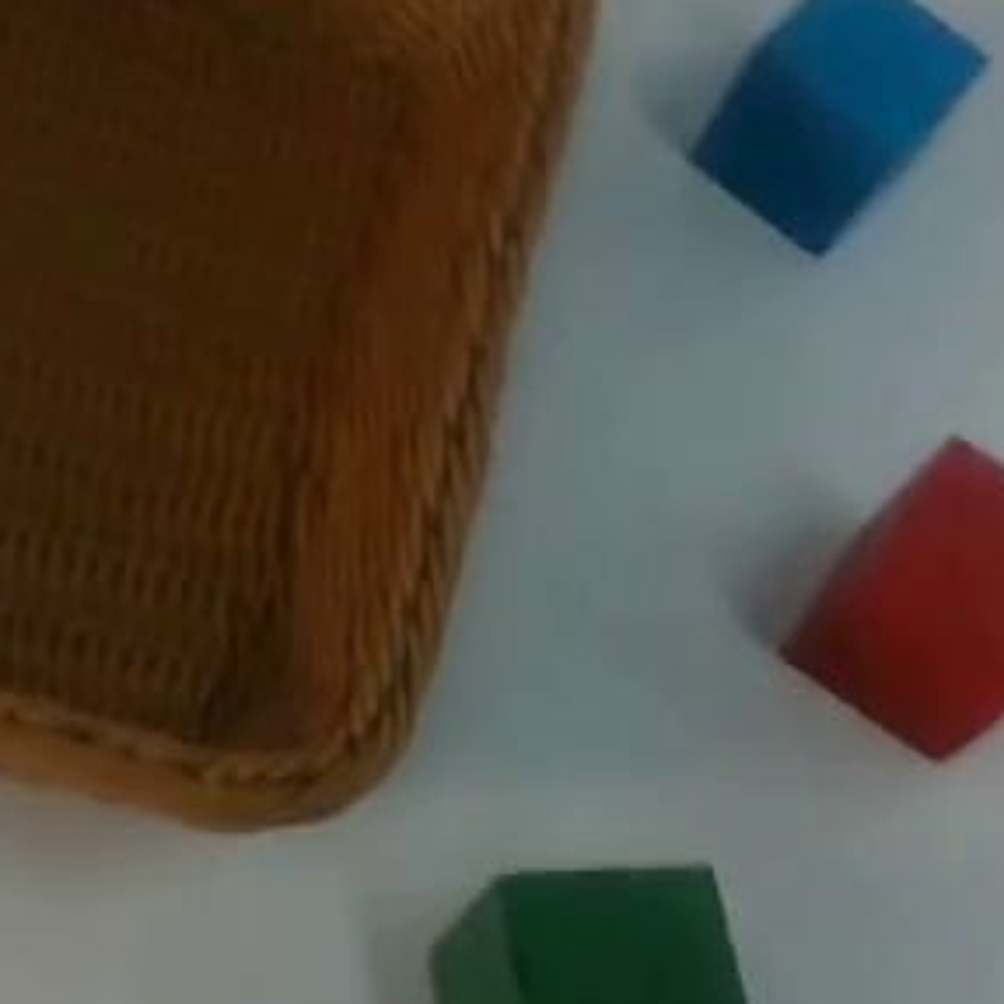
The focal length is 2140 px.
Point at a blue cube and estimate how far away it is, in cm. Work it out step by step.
Position in the image: (848, 85)
Edge pixels: (761, 47), (907, 161)
Apparent size = √((907 − 761)² + (161 − 47)²) = 185 px
Actual size ≈ 4.8 cm
Depth = focal length × actual size ÷ apparent size = 2140 × 4.8 ÷ 185 = 55.5 cm
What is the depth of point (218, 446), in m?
0.513
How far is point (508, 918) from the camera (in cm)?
43.1
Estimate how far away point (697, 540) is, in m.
0.545
